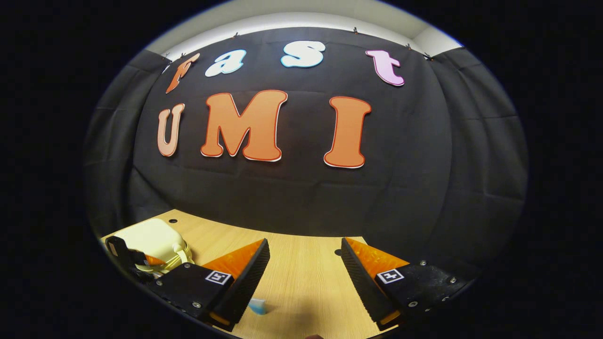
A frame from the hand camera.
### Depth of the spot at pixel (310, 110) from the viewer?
498 mm

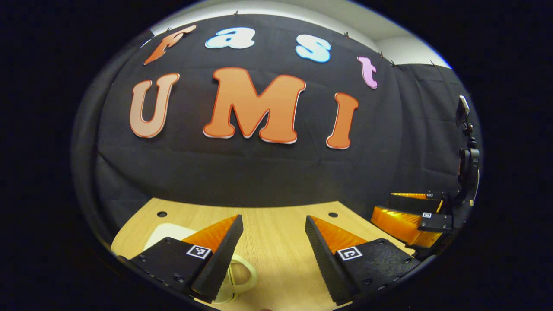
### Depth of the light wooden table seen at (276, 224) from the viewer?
587 mm

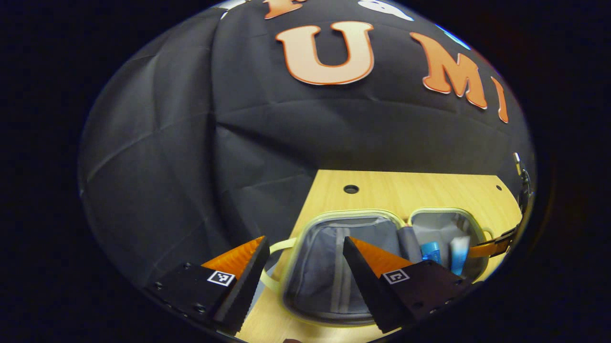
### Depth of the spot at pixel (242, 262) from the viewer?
86 mm

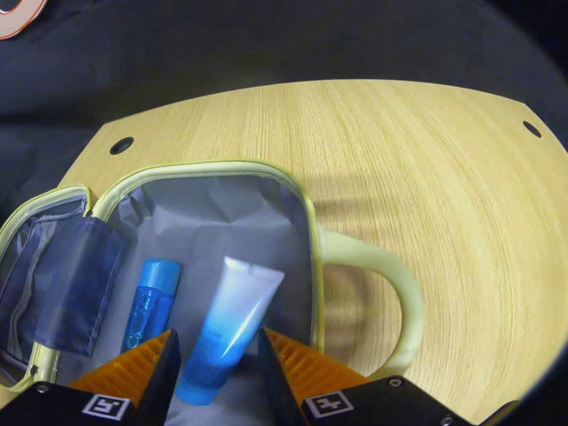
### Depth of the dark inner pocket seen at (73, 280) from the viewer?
161 mm

